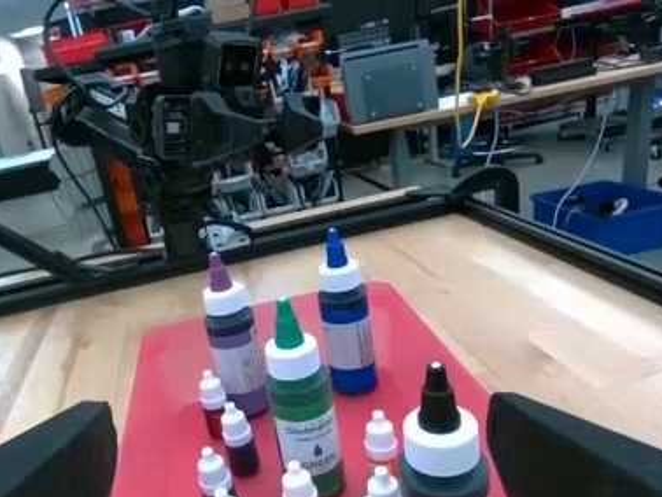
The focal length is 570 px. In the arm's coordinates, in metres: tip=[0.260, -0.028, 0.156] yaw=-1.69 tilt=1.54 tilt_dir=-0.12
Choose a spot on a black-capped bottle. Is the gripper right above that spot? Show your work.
Black-capped bottle: at (442, 464)
Spot straight below the gripper: below the image
Gap right in the image ≈ 0.045 m
Gap up in the image ≈ 0.073 m
Image right, in the arm's axes = (cos(yaw), sin(yaw)) = (cos(-1.69), sin(-1.69)) = (-0.119, -0.993)
Image up, in the arm's axes = (-sin(yaw), cos(yaw)) = (0.993, -0.119)
Move = gap right * image right + gap up * image up = 0.045 * (-0.119, -0.993) + 0.073 * (0.993, -0.119) = (0.067, -0.053) m
New position = tip + move = (0.260, -0.028) + (0.067, -0.053) = (0.327, -0.081) m
Distance to move = sqrt(0.067^2 + (-0.053)^2) = 0.085 m
Lined up (within 0.02 m)? 0.085 >= 0.02, so no
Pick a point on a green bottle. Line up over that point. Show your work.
Green bottle: at (298, 417)
Spot straight below the gripper: below the image
Gap right in the image ≈ -0.005 m
Gap up in the image ≈ 0.158 m
Image right, in the arm's axes = (cos(yaw), sin(yaw)) = (cos(-1.69), sin(-1.69)) = (-0.119, -0.993)
Image up, in the arm's axes = (-sin(yaw), cos(yaw)) = (0.993, -0.119)
Move = gap right * image right + gap up * image up = -0.005 * (-0.119, -0.993) + 0.158 * (0.993, -0.119) = (0.157, -0.014) m
New position = tip + move = (0.260, -0.028) + (0.157, -0.014) = (0.417, -0.042) m
Distance to move = sqrt(0.157^2 + (-0.014)^2) = 0.158 m
Lined up to begin with (within 0.02 m)? 0.158 >= 0.02, so no
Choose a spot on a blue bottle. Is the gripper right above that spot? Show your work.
Blue bottle: at (345, 329)
Spot straight below the gripper: below the image
Gap right in the image ≈ 0.036 m
Gap up in the image ≈ 0.264 m
Image right, in the arm's axes = (cos(yaw), sin(yaw)) = (cos(-1.69), sin(-1.69)) = (-0.119, -0.993)
Image up, in the arm's axes = (-sin(yaw), cos(yaw)) = (0.993, -0.119)
Move = gap right * image right + gap up * image up = 0.036 * (-0.119, -0.993) + 0.264 * (0.993, -0.119) = (0.258, -0.067) m
New position = tip + move = (0.260, -0.028) + (0.258, -0.067) = (0.518, -0.095) m
Distance to move = sqrt(0.258^2 + (-0.067)^2) = 0.267 m
Lined up (within 0.02 m)? 0.267 >= 0.02, so no
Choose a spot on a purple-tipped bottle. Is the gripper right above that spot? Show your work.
Purple-tipped bottle: at (226, 333)
Spot straight below the gripper: below the image
Gap right in the image ≈ -0.045 m
Gap up in the image ≈ 0.255 m
Image right, in the arm's axes = (cos(yaw), sin(yaw)) = (cos(-1.69), sin(-1.69)) = (-0.119, -0.993)
Image up, in the arm's axes = (-sin(yaw), cos(yaw)) = (0.993, -0.119)
Move = gap right * image right + gap up * image up = -0.045 * (-0.119, -0.993) + 0.255 * (0.993, -0.119) = (0.259, 0.014) m
New position = tip + move = (0.260, -0.028) + (0.259, 0.014) = (0.519, -0.014) m
Distance to move = sqrt(0.259^2 + 0.014^2) = 0.259 m
Lined up (within 0.02 m)? 0.259 >= 0.02, so no
